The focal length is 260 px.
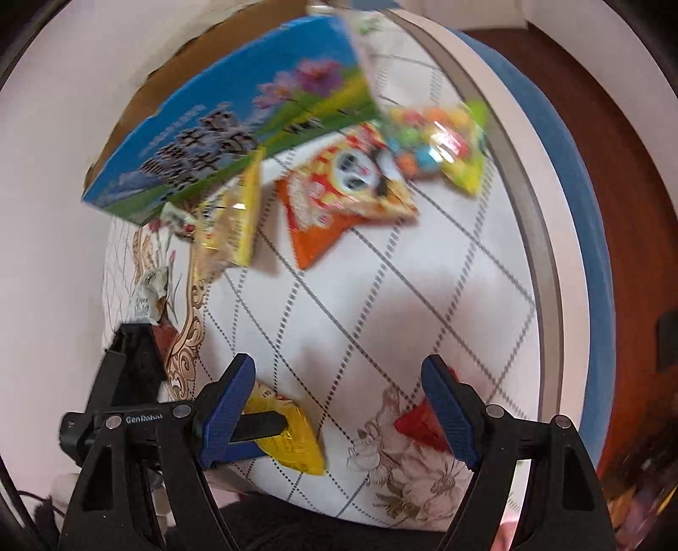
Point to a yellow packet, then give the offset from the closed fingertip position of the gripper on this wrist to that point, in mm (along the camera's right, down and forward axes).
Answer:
(233, 221), offset (-76, -85, 46)

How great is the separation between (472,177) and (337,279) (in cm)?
11.4

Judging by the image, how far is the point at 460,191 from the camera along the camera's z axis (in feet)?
0.49

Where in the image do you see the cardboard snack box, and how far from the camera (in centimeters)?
(237, 140), 18.8 centimeters

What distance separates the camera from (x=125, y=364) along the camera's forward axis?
0.426ft

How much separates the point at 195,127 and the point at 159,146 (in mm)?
42

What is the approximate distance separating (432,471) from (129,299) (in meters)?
0.45

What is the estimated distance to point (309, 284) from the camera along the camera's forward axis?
185mm

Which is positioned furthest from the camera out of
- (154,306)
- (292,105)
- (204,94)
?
(154,306)

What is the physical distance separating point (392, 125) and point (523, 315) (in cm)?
16.0

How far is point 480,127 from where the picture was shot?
0.440 feet

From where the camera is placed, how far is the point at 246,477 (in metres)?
0.23

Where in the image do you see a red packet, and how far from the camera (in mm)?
(420, 424), 150 mm

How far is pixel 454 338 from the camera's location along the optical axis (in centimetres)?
14.9

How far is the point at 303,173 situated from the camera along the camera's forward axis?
0.19m

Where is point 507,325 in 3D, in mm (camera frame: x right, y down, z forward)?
(105, 23, 136)

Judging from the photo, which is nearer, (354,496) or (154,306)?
(354,496)

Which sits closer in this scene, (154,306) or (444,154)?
(444,154)

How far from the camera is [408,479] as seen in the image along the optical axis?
154mm

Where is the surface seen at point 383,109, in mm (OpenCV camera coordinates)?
(37, -144, 173)

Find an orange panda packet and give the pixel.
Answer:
(348, 187)
